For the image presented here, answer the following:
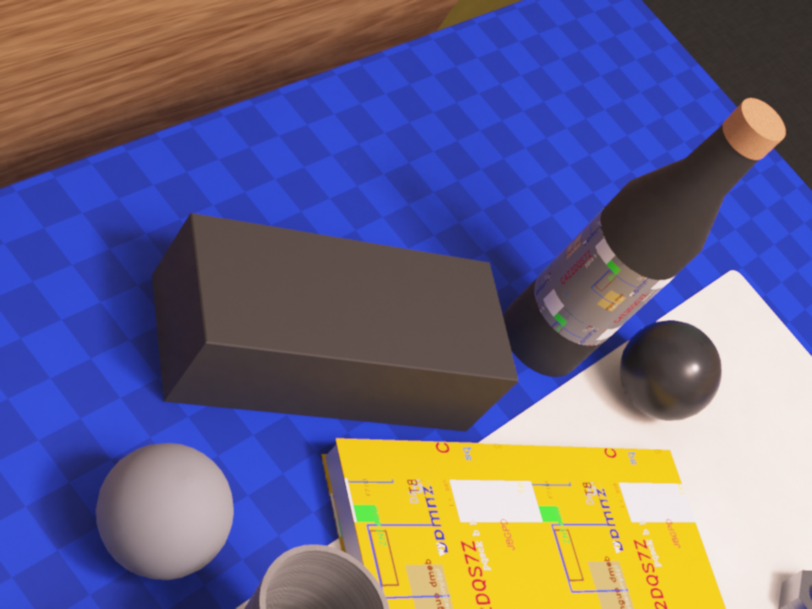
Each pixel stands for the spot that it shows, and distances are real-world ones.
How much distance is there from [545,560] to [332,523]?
0.127m

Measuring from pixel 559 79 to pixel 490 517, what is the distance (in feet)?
1.427

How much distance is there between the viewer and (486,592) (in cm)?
79.4

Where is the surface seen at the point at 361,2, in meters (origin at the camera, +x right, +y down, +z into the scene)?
(-0.038, -0.259, 1.241)

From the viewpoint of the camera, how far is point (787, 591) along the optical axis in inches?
36.43

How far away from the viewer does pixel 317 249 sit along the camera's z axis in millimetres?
817

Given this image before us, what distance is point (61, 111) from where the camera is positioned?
3.388 feet

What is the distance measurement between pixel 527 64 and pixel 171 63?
274mm

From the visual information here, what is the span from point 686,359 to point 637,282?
0.272 ft

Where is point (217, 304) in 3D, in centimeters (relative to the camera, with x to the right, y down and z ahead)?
(-9.9, 0.0, 76.0)

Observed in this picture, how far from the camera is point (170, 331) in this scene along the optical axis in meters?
0.791

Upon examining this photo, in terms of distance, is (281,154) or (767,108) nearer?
(767,108)

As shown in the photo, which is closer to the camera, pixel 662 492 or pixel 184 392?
pixel 184 392

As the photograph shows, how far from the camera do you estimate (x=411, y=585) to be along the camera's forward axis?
30.42 inches

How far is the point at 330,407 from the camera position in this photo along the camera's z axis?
82.4 centimetres

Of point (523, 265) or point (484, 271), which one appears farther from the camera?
point (523, 265)

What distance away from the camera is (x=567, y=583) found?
2.708ft
